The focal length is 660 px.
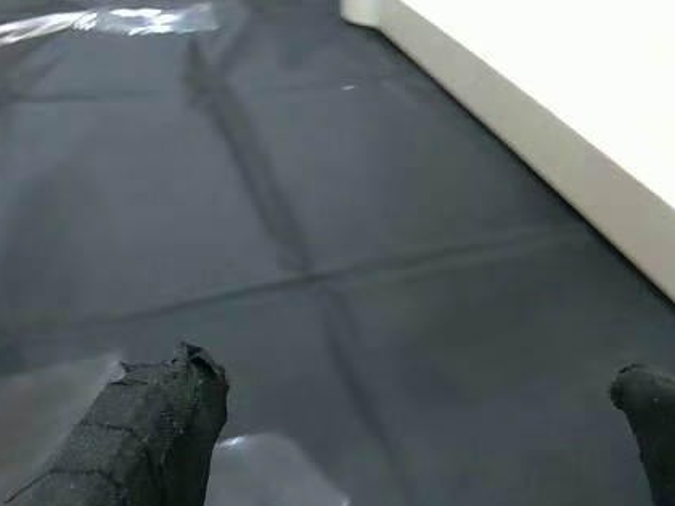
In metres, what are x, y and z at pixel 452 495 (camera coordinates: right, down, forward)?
(0.035, 0.073, 0.193)

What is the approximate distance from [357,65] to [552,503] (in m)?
0.358

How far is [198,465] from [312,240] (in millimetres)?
214

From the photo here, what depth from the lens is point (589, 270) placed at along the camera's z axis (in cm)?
28.9

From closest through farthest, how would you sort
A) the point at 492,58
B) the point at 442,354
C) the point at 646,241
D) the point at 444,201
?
the point at 442,354 → the point at 646,241 → the point at 444,201 → the point at 492,58

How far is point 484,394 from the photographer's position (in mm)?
227

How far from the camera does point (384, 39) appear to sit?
526mm

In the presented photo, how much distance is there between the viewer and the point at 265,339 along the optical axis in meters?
0.248

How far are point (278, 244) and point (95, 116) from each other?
0.541ft

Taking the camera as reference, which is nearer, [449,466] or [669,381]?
[669,381]

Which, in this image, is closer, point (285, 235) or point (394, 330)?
point (394, 330)

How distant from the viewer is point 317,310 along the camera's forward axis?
0.261m

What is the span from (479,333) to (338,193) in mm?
116

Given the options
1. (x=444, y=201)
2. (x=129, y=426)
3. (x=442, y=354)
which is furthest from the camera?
(x=444, y=201)

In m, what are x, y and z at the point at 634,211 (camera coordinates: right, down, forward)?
(0.136, -0.019, 0.292)

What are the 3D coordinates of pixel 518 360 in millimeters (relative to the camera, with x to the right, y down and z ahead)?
(68, 41, 241)

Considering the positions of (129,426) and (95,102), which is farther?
(95,102)

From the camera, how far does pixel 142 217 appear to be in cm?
31.1

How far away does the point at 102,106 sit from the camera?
40.2cm

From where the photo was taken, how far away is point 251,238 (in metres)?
0.300

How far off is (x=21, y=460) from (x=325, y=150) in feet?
0.734

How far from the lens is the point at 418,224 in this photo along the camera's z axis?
315 mm

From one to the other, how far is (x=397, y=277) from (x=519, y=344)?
0.060 meters
